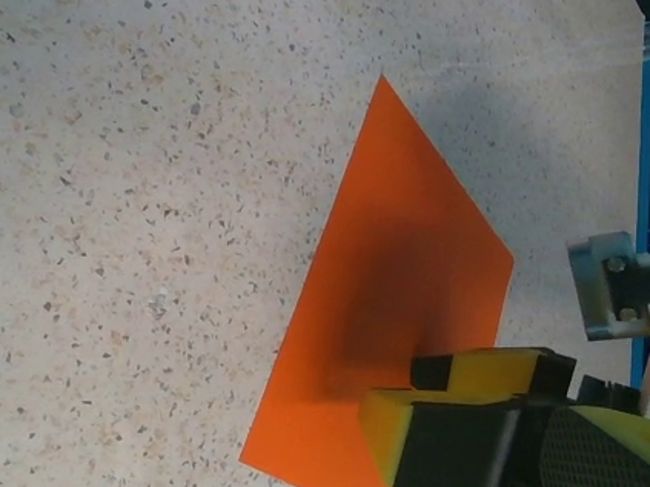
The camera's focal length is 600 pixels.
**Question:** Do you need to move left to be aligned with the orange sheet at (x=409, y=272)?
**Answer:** no

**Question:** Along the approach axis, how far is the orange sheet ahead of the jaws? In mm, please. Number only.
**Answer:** 206

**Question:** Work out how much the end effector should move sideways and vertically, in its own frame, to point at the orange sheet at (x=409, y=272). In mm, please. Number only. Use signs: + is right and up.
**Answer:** 82, -101

